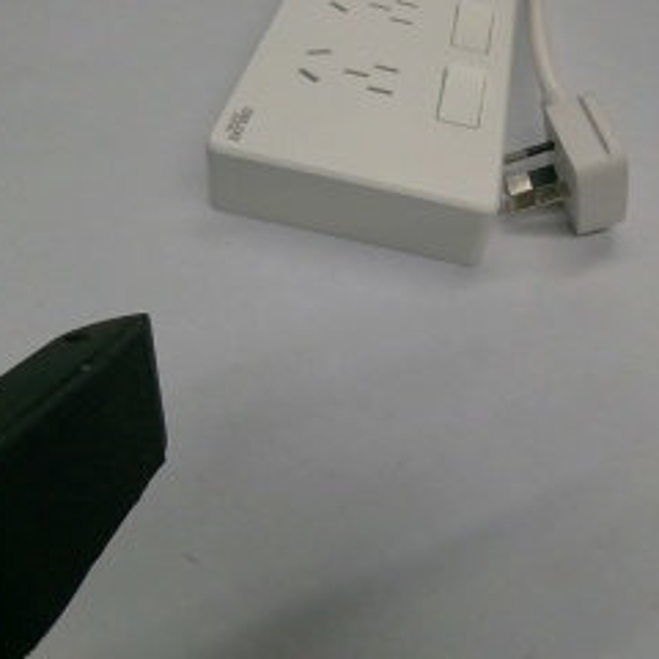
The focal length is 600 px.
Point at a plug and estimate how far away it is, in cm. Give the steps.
Position in the image: (583, 182)
Endpoints: (567, 100), (567, 210)
Size in pixels = 210 - 100 = 110 px
Actual size ≈ 3.4 cm
Depth = focal length × actual size / size in pixels = 600 × 3.4 / 110 = 18.5 cm
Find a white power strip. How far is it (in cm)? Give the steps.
Position in the image: (358, 141)
Endpoints: (226, 108), (502, 133)
Size in pixels = √((502 - 226)² + (133 - 108)²) = 277 px
Actual size ≈ 8.5 cm
Depth = focal length × actual size / size in pixels = 600 × 8.5 / 277 = 18.4 cm
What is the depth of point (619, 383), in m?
0.174
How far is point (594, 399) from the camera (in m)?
0.169
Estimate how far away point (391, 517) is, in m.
0.143
